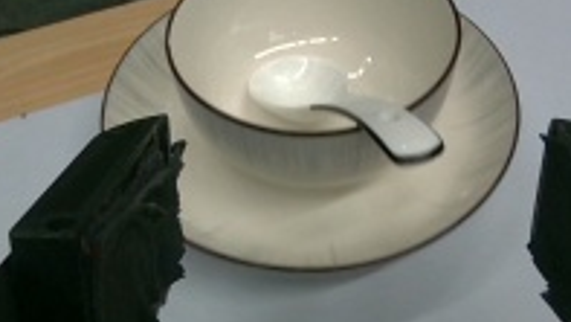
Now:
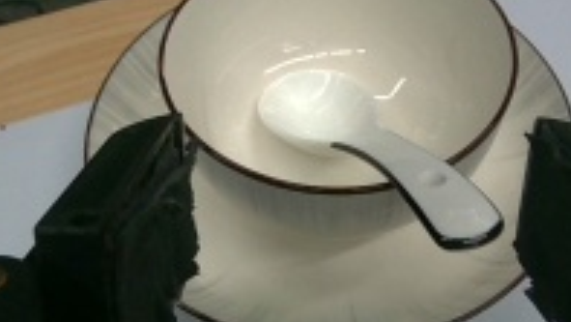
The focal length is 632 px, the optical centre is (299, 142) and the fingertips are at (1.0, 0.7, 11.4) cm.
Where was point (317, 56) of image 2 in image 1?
[297, 44]
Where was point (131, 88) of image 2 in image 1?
[139, 76]
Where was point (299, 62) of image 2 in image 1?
[282, 50]
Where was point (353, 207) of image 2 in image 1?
[329, 148]
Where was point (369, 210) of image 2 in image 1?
[342, 151]
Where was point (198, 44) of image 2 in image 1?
[198, 36]
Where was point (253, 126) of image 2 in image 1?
[245, 101]
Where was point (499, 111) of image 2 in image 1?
[444, 70]
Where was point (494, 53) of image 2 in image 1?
[442, 29]
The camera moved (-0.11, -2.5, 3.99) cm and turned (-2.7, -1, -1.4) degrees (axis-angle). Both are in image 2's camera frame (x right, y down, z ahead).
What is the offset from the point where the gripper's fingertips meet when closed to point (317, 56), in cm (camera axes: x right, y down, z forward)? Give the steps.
Same point in image 1: (297, 44)
Lens distortion: small
Corrected for the turn = (297, 44) rotated by (2.7, 1, 1.4) degrees = (311, 13)
Parallax in y = 13 - 56 = -43 px
Pixels from centre = 13 - 142 = -129 px
Depth = (focal length * move down - pixels from centre * move ahead) / parallax = (632 * (-2.5) - (-129) * 3.99) / (-43) = (-1580 - (-514.71)) / (-43) = -1065.29 / (-43) = 24.8 cm
Right of the camera = (x - centre x) * depth / focal length = (317 - 299) * 24.8 / 632 = 0.7 cm
Down from the camera = (y - centre y) * depth / focal length = (56 - 142) * 24.8 / 632 = -3.4 cm
From the fingertips = (right, down, depth) - fingertips = (0.7, -3.4, 24.8) - (1.0, 0.7, 11.4) = (-0.3, -4.1, 13.4) cm
Would closing now pinch that exact spot? no
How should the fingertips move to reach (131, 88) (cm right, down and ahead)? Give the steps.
Same point in image 1: (139, 76)
Lens distortion: small
Corrected for the turn = (139, 76) rotated by (2.7, 1, 1.4) degrees = (152, 42)
Parallax in y = 42 - 88 = -46 px
Pixels from centre = 42 - 142 = -100 px
Depth = (focal length * move down - pixels from centre * move ahead) / parallax = (632 * (-2.5) - (-100) * 3.99) / (-46) = (-1580 - (-399)) / (-46) = -1181 / (-46) = 25.7 cm
Right of the camera = (x - centre x) * depth / focal length = (131 - 299) * 25.7 / 632 = -6.8 cm
Down from the camera = (y - centre y) * depth / focal length = (88 - 142) * 25.7 / 632 = -2.2 cm
From the fingertips = (right, down, depth) - fingertips = (-6.8, -2.2, 25.7) - (1.0, 0.7, 11.4) = (-7.8, -2.9, 14.3) cm
Would closing now pinch that exact spot? no
